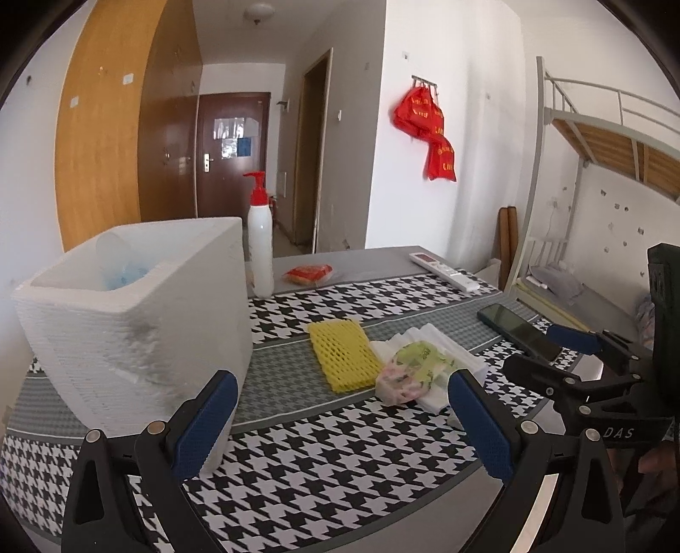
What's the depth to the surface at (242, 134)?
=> Close to 299.2 centimetres.
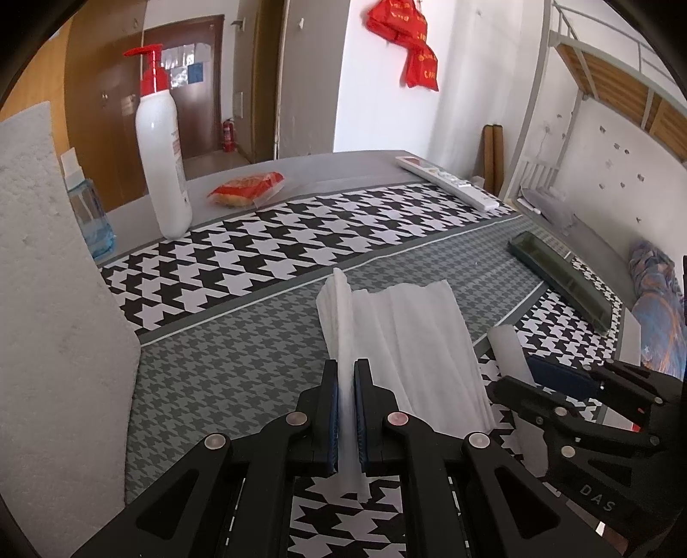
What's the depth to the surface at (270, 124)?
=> Close to 211.8 centimetres.
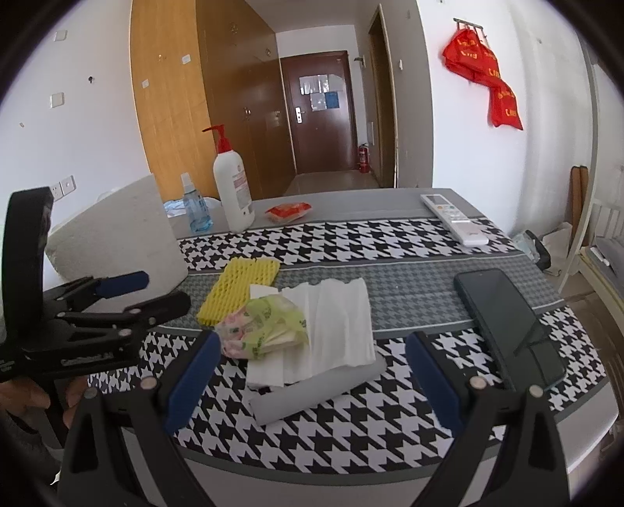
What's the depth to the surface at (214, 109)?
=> Close to 120.6 centimetres.
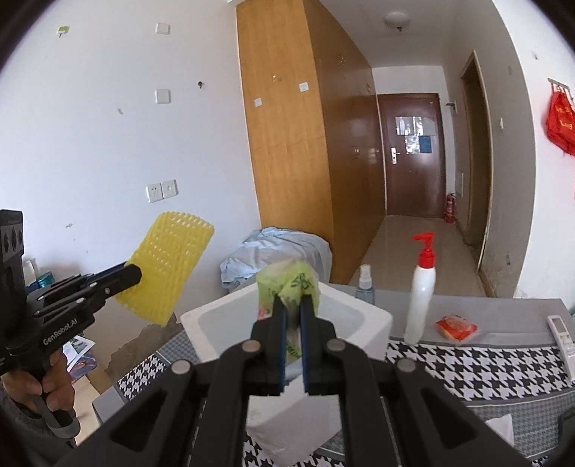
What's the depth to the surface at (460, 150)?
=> Close to 231.7 centimetres.
